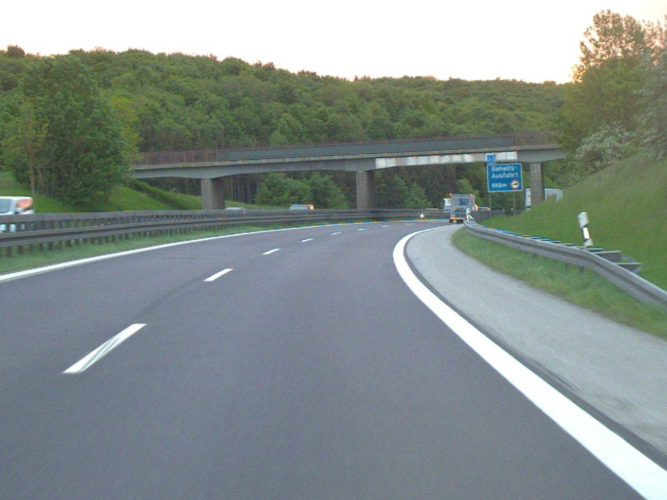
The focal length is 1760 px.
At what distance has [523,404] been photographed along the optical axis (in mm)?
13423

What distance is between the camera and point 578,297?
2734cm

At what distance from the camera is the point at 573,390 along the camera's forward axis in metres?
14.3

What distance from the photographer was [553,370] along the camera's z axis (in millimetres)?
15960

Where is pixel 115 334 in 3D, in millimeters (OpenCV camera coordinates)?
(-2417, 925, 19532)

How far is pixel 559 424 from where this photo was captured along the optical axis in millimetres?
12214

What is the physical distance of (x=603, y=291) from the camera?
1041 inches

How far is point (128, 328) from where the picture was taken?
2047 cm

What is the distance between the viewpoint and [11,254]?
39.5 m

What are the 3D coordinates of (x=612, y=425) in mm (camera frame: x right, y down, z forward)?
(1911, 1198, 12138)

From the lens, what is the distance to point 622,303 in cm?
2449
